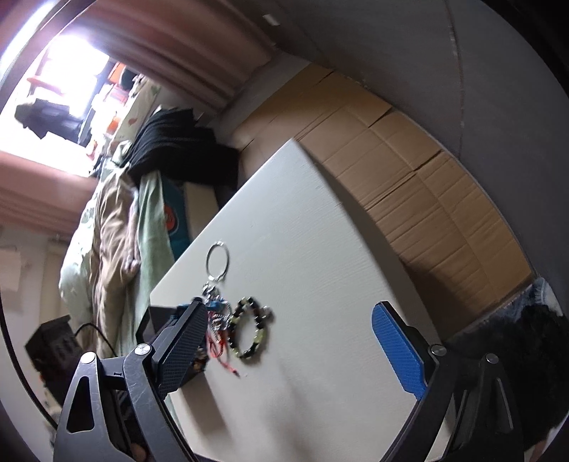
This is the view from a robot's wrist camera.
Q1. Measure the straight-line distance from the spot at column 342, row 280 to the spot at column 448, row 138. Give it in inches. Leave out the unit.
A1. 23.0

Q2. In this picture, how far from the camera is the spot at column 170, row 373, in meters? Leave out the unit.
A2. 0.069

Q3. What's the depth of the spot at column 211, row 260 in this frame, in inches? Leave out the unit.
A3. 11.6

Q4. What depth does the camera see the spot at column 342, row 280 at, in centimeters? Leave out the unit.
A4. 17.5

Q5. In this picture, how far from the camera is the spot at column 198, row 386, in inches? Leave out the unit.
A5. 10.5

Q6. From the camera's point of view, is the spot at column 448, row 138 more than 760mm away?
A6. no

